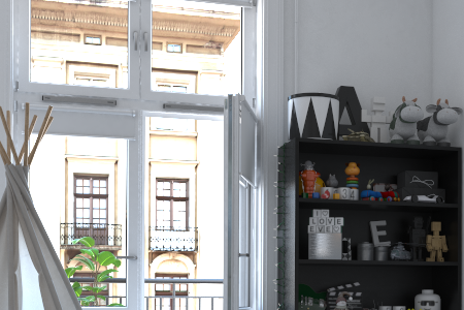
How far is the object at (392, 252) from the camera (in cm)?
487.7
